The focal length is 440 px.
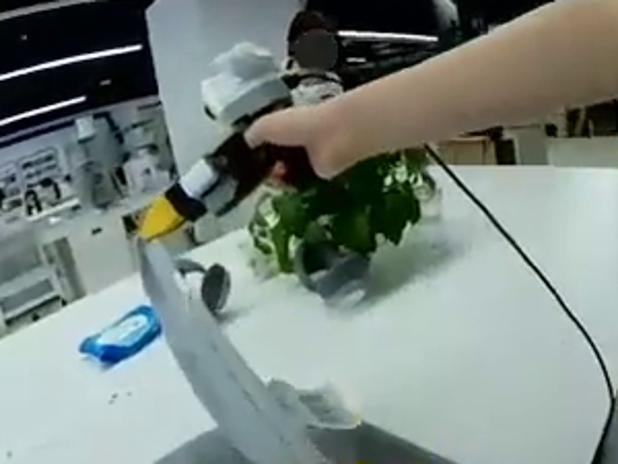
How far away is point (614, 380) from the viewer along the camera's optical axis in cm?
39.4

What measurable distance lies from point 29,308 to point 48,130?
4.477 metres

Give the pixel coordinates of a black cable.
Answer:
(530,264)

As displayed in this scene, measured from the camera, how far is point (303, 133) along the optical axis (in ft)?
1.118

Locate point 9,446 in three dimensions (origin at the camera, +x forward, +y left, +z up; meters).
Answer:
(0.482, 0.460, -0.304)

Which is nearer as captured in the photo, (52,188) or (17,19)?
(17,19)

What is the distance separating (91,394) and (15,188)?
6.282 metres

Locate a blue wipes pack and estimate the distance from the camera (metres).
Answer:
(120, 333), 0.755 metres

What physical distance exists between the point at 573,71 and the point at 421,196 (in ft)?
2.121

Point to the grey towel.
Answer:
[229, 390]

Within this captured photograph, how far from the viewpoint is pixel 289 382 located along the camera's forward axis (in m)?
0.552

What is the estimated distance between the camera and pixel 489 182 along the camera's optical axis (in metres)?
1.466

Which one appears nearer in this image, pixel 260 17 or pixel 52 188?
pixel 260 17

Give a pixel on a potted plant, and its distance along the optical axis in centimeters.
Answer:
(347, 215), 79.2 centimeters

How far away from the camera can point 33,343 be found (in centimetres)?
85.6

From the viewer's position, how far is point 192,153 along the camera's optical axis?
3.860m

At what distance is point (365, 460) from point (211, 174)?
306mm

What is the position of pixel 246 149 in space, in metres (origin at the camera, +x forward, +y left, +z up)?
(0.361, 0.053, 0.069)

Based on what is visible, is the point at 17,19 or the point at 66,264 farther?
the point at 17,19

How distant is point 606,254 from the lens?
28.08 inches

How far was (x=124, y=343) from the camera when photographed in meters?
0.719
